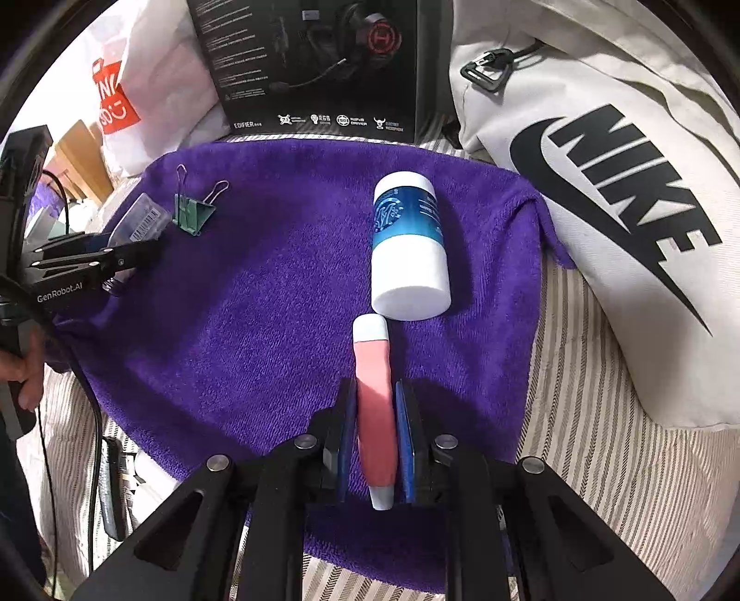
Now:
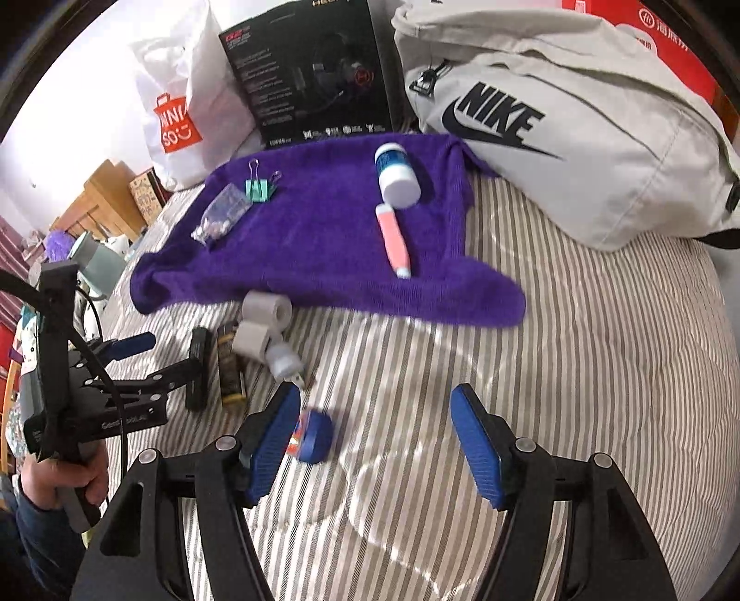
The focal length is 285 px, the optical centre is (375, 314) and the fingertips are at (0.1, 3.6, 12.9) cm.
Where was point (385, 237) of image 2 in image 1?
[363, 403]
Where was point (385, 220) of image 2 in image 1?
[369, 362]
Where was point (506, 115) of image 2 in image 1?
[652, 199]
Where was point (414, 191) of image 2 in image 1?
[437, 301]
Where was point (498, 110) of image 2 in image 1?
[638, 180]
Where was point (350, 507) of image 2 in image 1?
out of view
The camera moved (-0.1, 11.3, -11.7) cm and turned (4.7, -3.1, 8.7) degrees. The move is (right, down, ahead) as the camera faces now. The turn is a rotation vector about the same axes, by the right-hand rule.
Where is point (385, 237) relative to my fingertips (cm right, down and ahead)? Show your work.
Match in image 1: (363, 403)
Lens distortion: small
Without the rotation = (363, 403) rotated by (-4.7, 3.1, -8.7) degrees = (394, 429)
Disparity in y = 429 - 237 = 192 px
Pixels from centre = 429 - 314 = 115 px
Depth = (focal length · move down - pixels from centre · move ahead) / disparity = (285 · 11.3 - 115 · (-11.7)) / 192 = (3220.5 - (-1345.5)) / 192 = 4566 / 192 = 23.8 cm
Right of the camera ≈ 0.9 cm
Down from the camera ≈ -6.6 cm
From the fingertips = (right, down, depth) - fingertips = (0.9, -6.6, 23.8) - (0.1, 3.6, 12.9) = (0.8, -10.2, 10.9) cm
Would closing now pinch that exact spot? no
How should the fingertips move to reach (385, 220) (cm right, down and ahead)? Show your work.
Match in image 1: (369, 362)
Lens distortion: small
Without the rotation = (369, 362) rotated by (-4.7, 3.1, -8.7) degrees = (394, 386)
Disparity in y = 386 - 220 = 166 px
Pixels from centre = 386 - 314 = 72 px
Depth = (focal length · move down - pixels from centre · move ahead) / disparity = (285 · 11.3 - 72 · (-11.7)) / 166 = (3220.5 - (-842.4)) / 166 = 4062.9 / 166 = 24.5 cm
Right of the camera ≈ 0.9 cm
Down from the camera ≈ -8.4 cm
From the fingertips = (right, down, depth) - fingertips = (0.9, -8.4, 24.5) - (0.1, 3.6, 12.9) = (0.8, -12.0, 11.6) cm
Would closing now pinch that exact spot? no
